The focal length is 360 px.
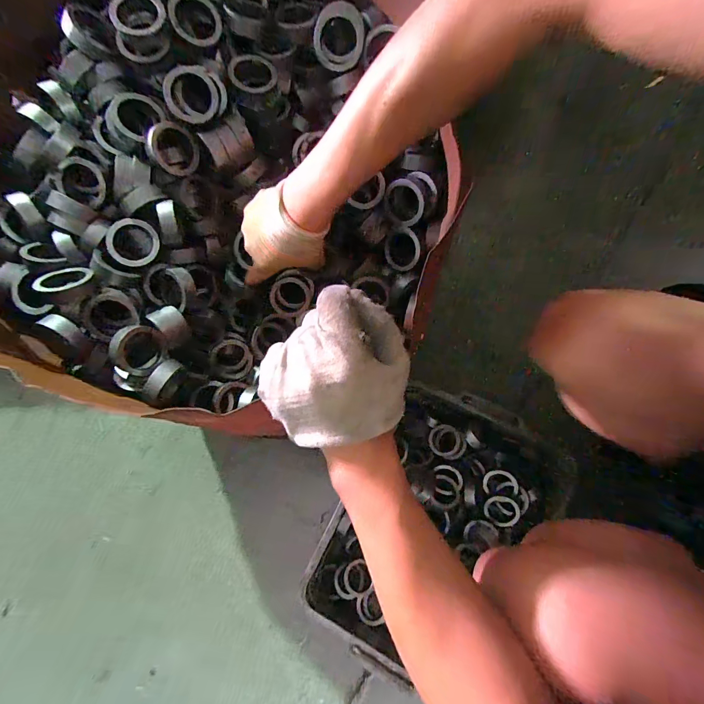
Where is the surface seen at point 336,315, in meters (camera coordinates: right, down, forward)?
(-0.009, -0.022, 0.217)

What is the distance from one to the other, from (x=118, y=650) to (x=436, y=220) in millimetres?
931

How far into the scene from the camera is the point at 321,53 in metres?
0.402

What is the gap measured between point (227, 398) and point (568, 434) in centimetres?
51.3

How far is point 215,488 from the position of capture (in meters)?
0.726

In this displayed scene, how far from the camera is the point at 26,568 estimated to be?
72.3 centimetres

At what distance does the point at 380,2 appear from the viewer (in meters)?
0.411

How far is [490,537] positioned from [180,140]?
0.679 metres

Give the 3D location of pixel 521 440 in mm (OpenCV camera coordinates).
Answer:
(276, 145, 586)

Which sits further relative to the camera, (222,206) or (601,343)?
(222,206)

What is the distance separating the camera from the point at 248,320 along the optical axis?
477mm

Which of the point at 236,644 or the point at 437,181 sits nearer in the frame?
the point at 437,181

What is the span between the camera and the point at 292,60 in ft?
1.331

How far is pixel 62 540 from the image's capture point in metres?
0.729

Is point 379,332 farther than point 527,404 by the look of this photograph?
No

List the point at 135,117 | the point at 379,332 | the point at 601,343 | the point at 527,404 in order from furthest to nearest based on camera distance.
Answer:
the point at 527,404, the point at 135,117, the point at 601,343, the point at 379,332

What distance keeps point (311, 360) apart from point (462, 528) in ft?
1.582

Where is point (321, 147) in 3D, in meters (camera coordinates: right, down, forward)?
(-0.027, -0.179, 0.315)

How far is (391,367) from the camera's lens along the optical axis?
0.224 metres

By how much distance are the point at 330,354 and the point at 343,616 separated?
523 millimetres

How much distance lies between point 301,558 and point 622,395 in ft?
1.995

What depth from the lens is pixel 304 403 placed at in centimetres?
22.2

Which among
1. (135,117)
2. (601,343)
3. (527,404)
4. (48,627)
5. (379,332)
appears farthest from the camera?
(48,627)
